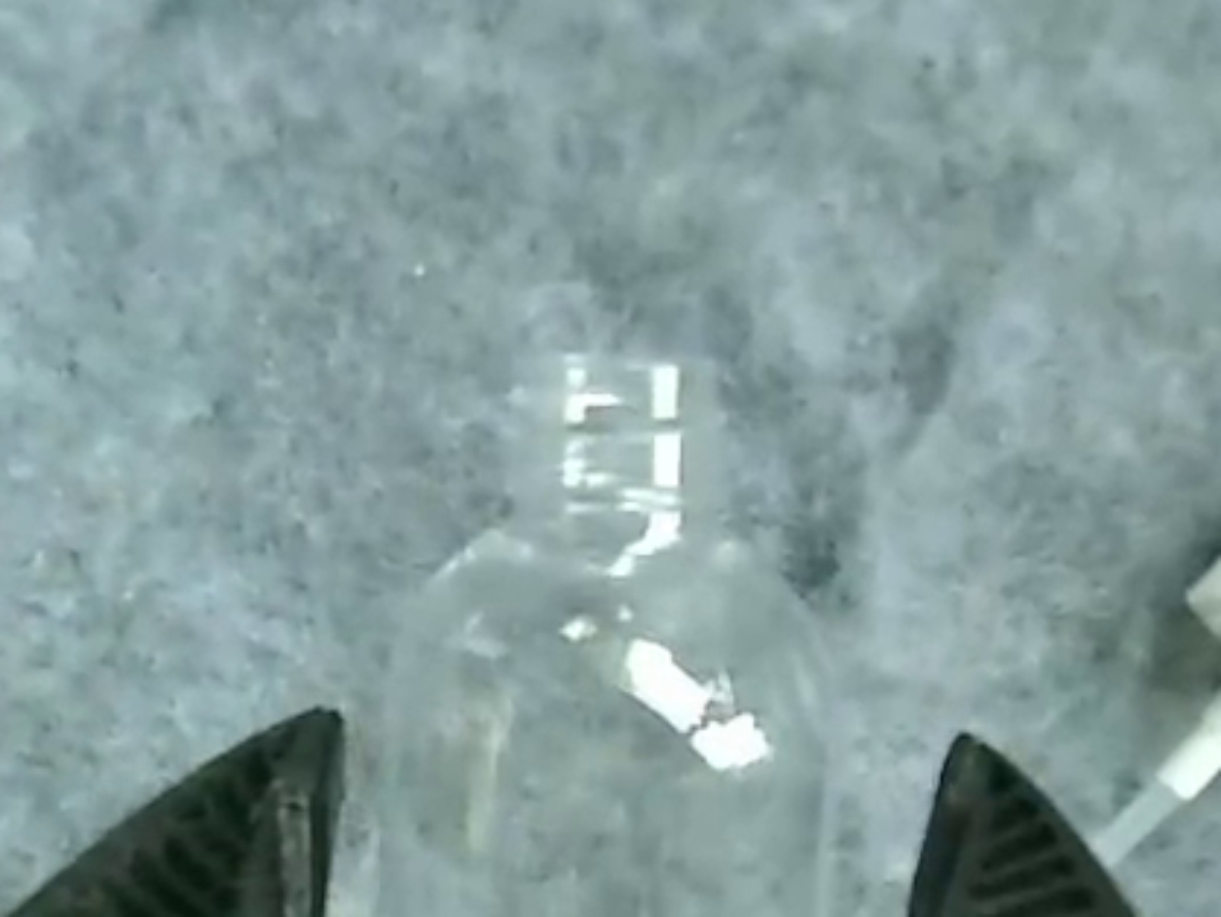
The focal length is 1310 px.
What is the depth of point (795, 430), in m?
0.139
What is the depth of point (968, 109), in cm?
13.4
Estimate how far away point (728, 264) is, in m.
0.135
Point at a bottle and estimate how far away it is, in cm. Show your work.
Pixel: (597, 792)
Opposite edges: (381, 781), (822, 781)
Size in the image = 822 - 381 = 441 px
Physical size: about 4.9 cm
Distance from the camera = focal length * physical size / size in the image = 1310 * 4.9 / 441 = 14.6 cm
